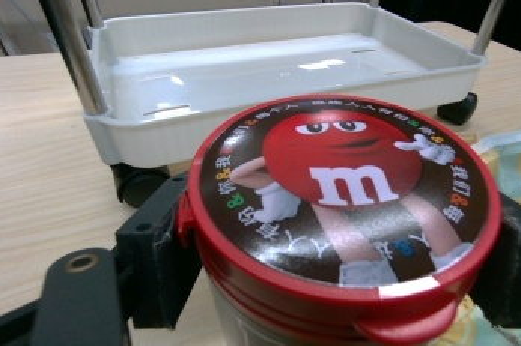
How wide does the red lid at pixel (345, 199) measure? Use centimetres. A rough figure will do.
6 cm

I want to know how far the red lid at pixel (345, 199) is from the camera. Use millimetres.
68 mm

